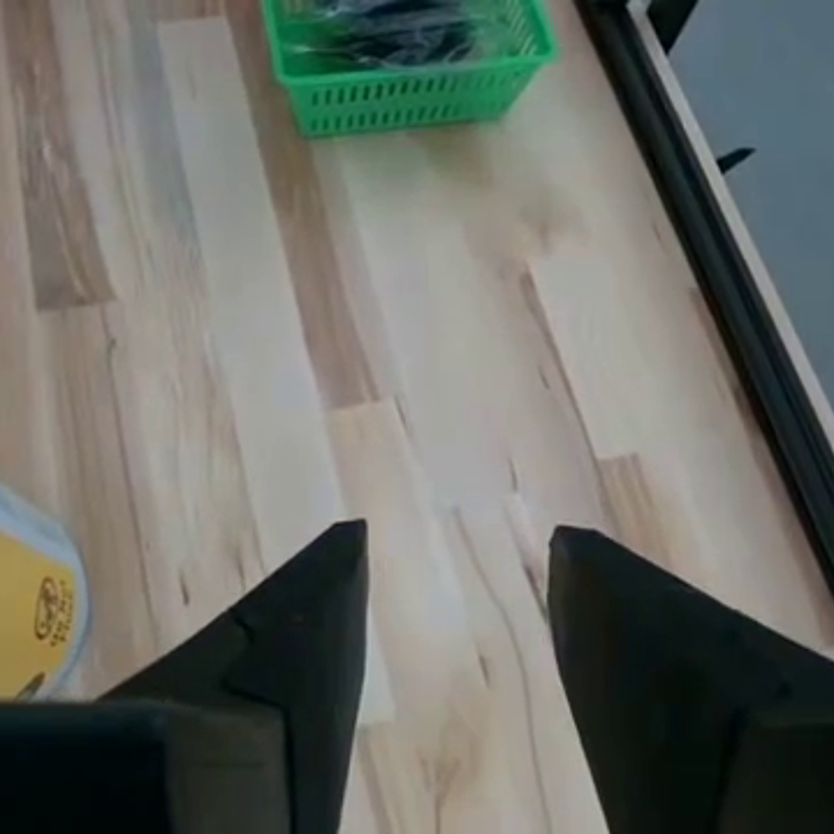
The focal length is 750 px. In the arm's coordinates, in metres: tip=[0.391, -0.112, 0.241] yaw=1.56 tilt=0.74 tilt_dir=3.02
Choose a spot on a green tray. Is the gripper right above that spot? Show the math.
Green tray: at (357, 100)
Going straight down, the gripper lands at: (353, 664)
Error right in the picture ≈ -0.007 m
Error up in the picture ≈ 0.291 m
Picture right, in the arm's axes = (cos(yaw), sin(yaw)) = (cos(1.56), sin(1.56)) = (0.011, 1.000)
Picture up, in the arm's axes = (-sin(yaw), cos(yaw)) = (-1.000, 0.011)
Move = error right × picture right + error up × picture up = -0.007 × (0.011, 1.000) + 0.291 × (-1.000, 0.011) = (-0.291, -0.004) m
Target = tip + move = (0.391, -0.112) + (-0.291, -0.004) = (0.100, -0.116) m
Length of the move = √((-0.291)² + (-0.004)²) = 0.291 m
Lined up (within 0.02 m)? 0.291 ≥ 0.02, so no
